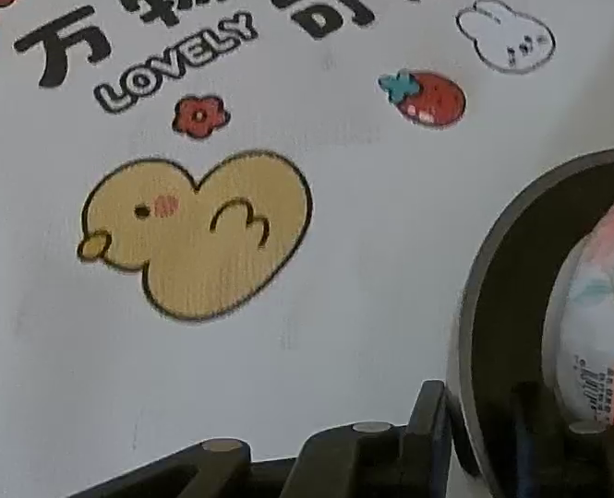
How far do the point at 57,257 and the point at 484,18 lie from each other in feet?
0.636

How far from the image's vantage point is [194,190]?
0.220 metres

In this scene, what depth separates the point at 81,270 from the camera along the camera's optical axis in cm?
20.3

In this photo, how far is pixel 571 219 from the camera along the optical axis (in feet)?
0.537

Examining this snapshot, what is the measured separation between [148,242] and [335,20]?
11.8 centimetres

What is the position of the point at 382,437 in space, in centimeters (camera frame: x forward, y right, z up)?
(10.7, 1.1, -3.0)

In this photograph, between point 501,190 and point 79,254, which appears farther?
point 501,190

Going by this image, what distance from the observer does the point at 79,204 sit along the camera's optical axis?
21.3 cm

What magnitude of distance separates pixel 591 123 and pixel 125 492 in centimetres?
23.0

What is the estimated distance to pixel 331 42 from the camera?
257 millimetres

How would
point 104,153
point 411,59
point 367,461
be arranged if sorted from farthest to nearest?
point 411,59
point 104,153
point 367,461

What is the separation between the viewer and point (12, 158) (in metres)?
0.218

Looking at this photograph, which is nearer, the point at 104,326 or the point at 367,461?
the point at 367,461

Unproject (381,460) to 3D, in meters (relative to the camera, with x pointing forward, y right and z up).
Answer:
(0.106, 0.011, -0.033)

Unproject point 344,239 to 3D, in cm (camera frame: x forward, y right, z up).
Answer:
(21.7, 1.2, 0.3)

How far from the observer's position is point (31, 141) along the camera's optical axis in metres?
0.222

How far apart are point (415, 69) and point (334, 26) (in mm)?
37

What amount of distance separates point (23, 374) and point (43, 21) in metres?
0.138

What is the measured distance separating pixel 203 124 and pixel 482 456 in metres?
0.148

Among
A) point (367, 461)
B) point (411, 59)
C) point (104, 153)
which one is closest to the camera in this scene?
point (367, 461)

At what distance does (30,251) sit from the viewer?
204 millimetres

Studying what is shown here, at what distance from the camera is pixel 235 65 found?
9.70 inches

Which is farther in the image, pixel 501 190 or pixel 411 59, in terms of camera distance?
pixel 411 59
